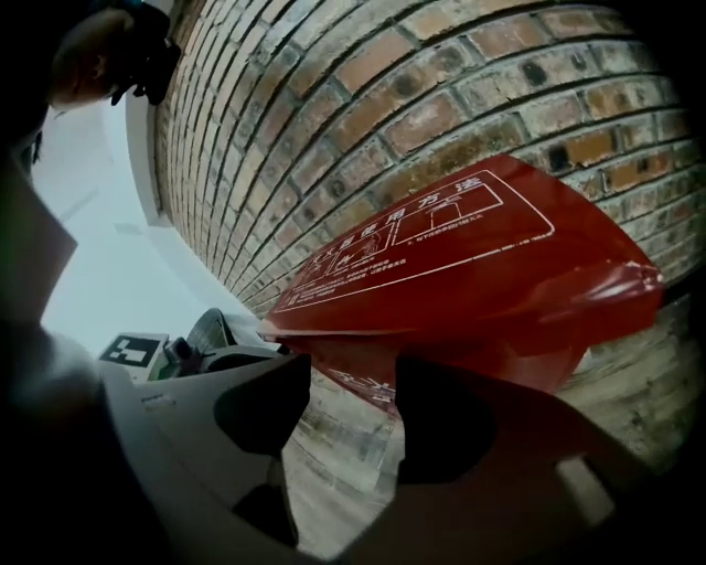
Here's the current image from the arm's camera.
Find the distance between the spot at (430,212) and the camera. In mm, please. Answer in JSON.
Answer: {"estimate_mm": 123}
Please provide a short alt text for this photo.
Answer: Gripper at a red object with white print, near a brick wall
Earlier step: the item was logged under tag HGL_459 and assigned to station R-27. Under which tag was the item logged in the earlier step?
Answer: HGL_459
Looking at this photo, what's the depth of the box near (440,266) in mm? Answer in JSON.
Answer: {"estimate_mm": 82}
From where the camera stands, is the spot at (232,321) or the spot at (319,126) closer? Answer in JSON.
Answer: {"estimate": "spot at (319,126)"}
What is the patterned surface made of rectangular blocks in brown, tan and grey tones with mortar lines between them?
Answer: A brick wall
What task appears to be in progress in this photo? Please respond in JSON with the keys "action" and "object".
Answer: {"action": "gripping or handling", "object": "glossy red object with white printed text"}
